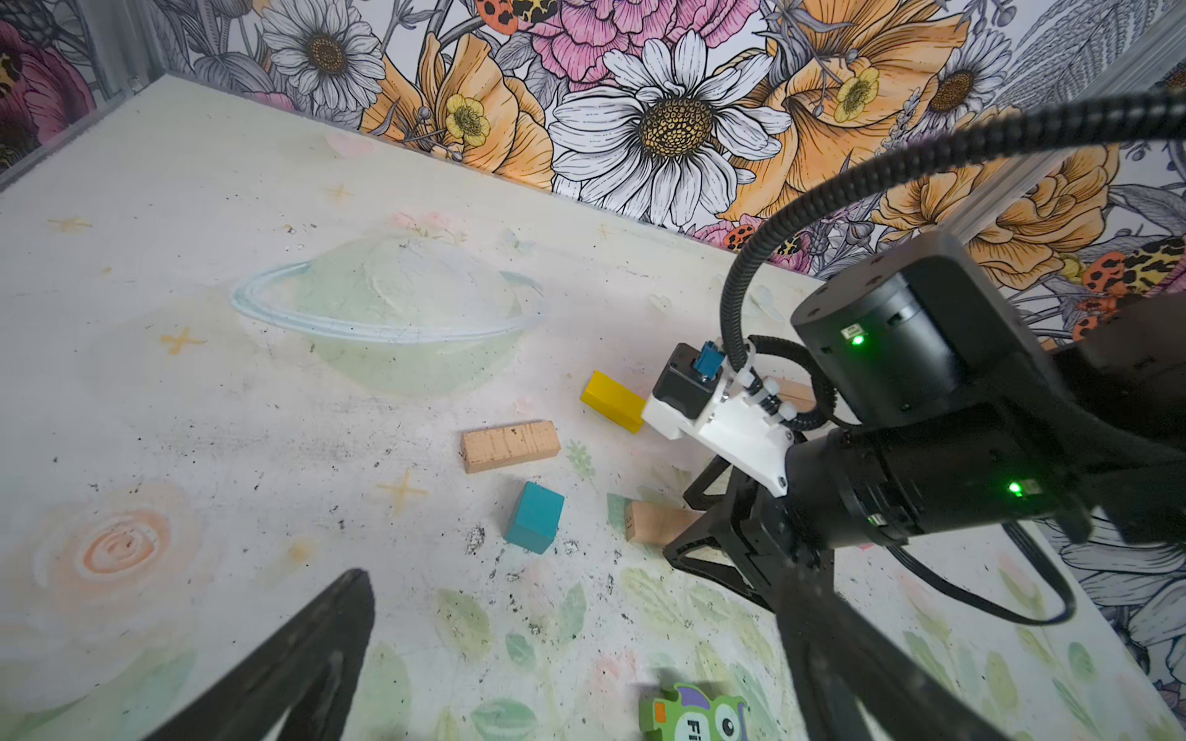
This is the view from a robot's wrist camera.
Could you estimate how far the teal cube @ 537,510 is from the camera? 28.2 cm
Any idea how wide the teal cube @ 537,510 is? 3.0 cm
